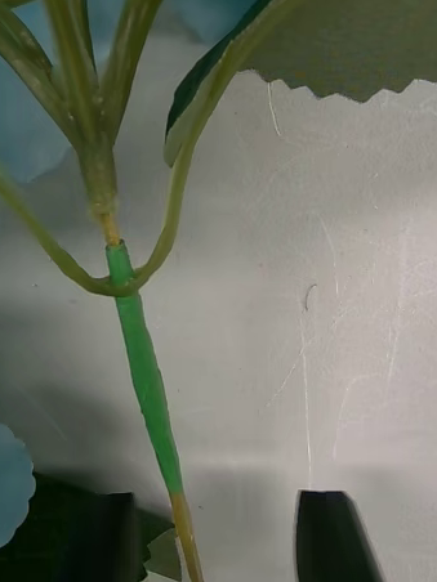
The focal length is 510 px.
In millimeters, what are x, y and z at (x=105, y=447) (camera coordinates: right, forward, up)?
(-29, 129, -39)

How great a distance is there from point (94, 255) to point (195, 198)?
0.089ft

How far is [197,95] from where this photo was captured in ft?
0.339

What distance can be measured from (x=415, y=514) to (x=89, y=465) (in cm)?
8.1

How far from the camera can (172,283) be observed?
11.7 centimetres

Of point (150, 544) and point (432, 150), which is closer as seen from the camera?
point (432, 150)

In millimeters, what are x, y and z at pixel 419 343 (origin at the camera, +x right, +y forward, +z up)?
(45, 115, -12)

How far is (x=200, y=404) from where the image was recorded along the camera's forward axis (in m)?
0.124

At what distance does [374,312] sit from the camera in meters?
0.114

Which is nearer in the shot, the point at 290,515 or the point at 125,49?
the point at 125,49

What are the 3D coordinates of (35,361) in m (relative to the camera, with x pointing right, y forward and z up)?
(-0.045, 0.125, -0.017)

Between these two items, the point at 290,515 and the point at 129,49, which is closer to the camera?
the point at 129,49

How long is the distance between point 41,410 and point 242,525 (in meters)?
0.059

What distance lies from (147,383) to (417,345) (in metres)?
0.063

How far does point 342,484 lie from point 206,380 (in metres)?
0.042

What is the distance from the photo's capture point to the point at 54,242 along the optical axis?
11.7 centimetres

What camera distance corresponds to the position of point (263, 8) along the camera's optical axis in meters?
0.096

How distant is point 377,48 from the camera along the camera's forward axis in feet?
0.328

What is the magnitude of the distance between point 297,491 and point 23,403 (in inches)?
2.81

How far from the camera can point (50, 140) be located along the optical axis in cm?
11.0

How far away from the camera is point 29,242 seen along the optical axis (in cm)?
11.7
